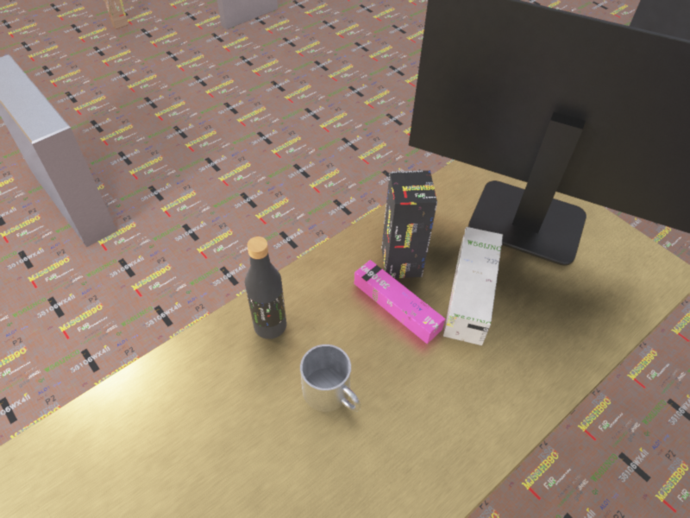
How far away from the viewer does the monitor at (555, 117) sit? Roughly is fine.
About 39 inches.

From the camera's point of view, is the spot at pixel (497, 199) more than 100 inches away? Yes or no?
No

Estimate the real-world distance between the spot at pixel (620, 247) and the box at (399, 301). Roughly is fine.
approx 19 inches

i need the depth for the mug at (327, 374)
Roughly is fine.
I'd estimate 39 inches.

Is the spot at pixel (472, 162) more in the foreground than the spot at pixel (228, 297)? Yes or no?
Yes

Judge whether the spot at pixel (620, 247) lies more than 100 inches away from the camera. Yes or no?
No

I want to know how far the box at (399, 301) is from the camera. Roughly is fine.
It's 41 inches away.

